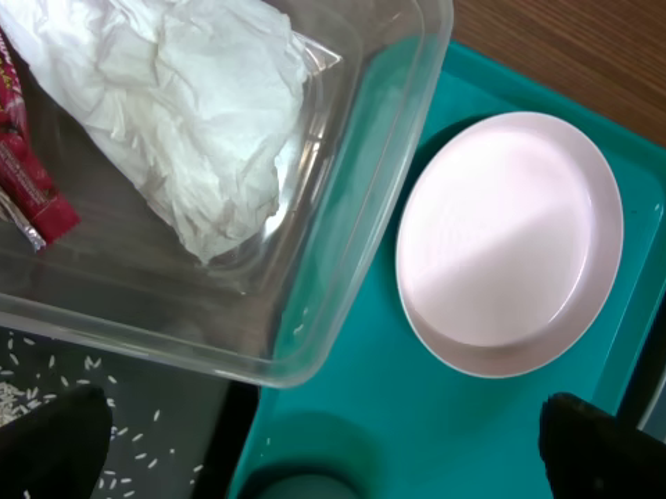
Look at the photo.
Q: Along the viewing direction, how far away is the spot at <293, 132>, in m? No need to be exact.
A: 0.27 m
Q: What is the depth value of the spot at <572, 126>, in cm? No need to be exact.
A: 31 cm
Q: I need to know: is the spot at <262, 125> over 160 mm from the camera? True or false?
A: true
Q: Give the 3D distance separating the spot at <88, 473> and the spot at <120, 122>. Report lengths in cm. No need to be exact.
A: 17 cm
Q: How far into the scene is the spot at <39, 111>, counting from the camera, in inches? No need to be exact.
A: 9 in
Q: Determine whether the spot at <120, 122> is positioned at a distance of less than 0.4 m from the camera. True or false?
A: true
